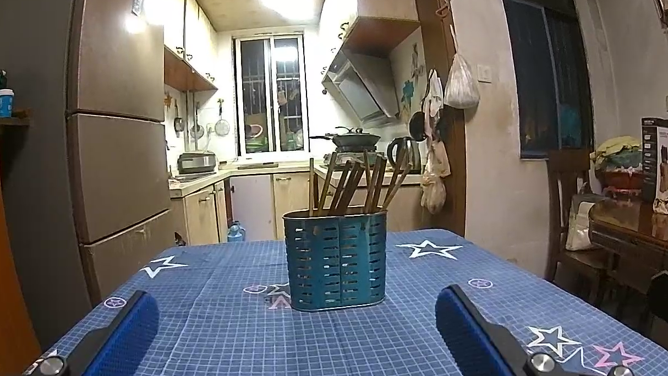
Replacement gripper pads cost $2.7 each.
**Tell which is farther away: the teal perforated metal utensil holder near <336, 260> or the tall fridge near <109, 121>.**
tall fridge

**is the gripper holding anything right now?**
No, the jaws are open with nothing between them.

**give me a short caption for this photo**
Chopstick holder on a kitchen table

**Depth of the object near <557, 213> from the viewer? Measure in centimetres. Roughly is fine. Digits only.**
144

**How wide does the teal perforated metal utensil holder near <336, 260> measure? Measure in centimetres. Roughly is fine. Digits only.**
14

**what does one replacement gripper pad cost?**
One replacement gripper pad costs $2.7.

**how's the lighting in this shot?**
It's indoor artificial light, with a bright glare on the kitchen ceiling and a dimmer right side.

